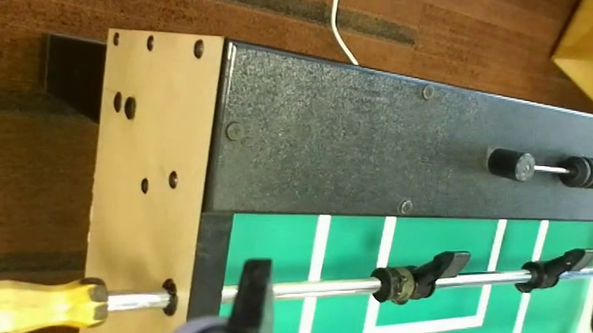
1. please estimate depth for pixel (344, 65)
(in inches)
I'd say 17.9 in.
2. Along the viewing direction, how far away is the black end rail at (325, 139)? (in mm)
458 mm or so.
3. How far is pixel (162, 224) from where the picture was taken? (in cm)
Its depth is about 48.1 cm.
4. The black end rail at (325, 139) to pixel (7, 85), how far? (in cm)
Close to 95.9 cm.
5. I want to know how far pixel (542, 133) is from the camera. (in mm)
591 mm from the camera.
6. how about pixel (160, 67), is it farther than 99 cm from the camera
no
